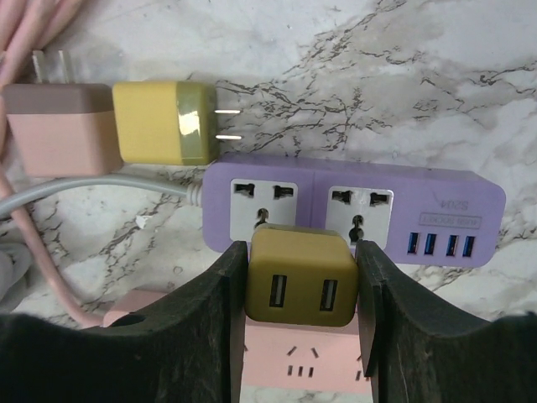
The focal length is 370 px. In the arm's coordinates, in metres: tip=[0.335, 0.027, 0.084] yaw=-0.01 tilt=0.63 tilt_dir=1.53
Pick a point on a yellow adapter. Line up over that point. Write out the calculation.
Yellow adapter: pixel (301, 279)
Going straight down, the gripper lands at: (306, 248)
Offset right in the image: about -0.001 m
Offset up in the image: about 0.001 m
Image right, in the arm's axes = (cos(yaw), sin(yaw)) = (cos(-0.01), sin(-0.01)) = (1.000, -0.010)
Image up, in the arm's axes = (-sin(yaw), cos(yaw)) = (0.010, 1.000)
Move = offset right * image right + offset up * image up = -0.001 * (1.000, -0.010) + 0.001 * (0.010, 1.000) = (-0.001, 0.001) m
Target = tip + move = (0.335, 0.027) + (-0.001, 0.001) = (0.334, 0.028) m
Length of the move = sqrt((-0.001)^2 + 0.001^2) = 0.001 m
Lined up before moving (within 0.02 m)? 0.001 < 0.02, so yes
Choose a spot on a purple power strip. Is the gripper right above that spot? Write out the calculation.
Purple power strip: pixel (447, 205)
Going straight down, the gripper lands at: (306, 248)
Offset right in the image: about 0.074 m
Offset up in the image: about 0.006 m
Image right, in the arm's axes = (cos(yaw), sin(yaw)) = (cos(-0.01), sin(-0.01)) = (1.000, -0.010)
Image up, in the arm's axes = (-sin(yaw), cos(yaw)) = (0.010, 1.000)
Move = offset right * image right + offset up * image up = 0.074 * (1.000, -0.010) + 0.006 * (0.010, 1.000) = (0.074, 0.005) m
Target = tip + move = (0.335, 0.027) + (0.074, 0.005) = (0.409, 0.032) m
Length of the move = sqrt(0.074^2 + 0.005^2) = 0.074 m
Lined up (within 0.02 m)? 0.074 >= 0.02, so no
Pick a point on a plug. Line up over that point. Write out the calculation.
Plug: pixel (59, 112)
Going straight down, the gripper lands at: (306, 248)
Offset right in the image: about -0.118 m
Offset up in the image: about 0.055 m
Image right, in the arm's axes = (cos(yaw), sin(yaw)) = (cos(-0.01), sin(-0.01)) = (1.000, -0.010)
Image up, in the arm's axes = (-sin(yaw), cos(yaw)) = (0.010, 1.000)
Move = offset right * image right + offset up * image up = -0.118 * (1.000, -0.010) + 0.055 * (0.010, 1.000) = (-0.117, 0.056) m
Target = tip + move = (0.335, 0.027) + (-0.117, 0.056) = (0.218, 0.083) m
Length of the move = sqrt((-0.117)^2 + 0.056^2) = 0.130 m
Lined up before moving (within 0.02 m)? 0.130 >= 0.02, so no
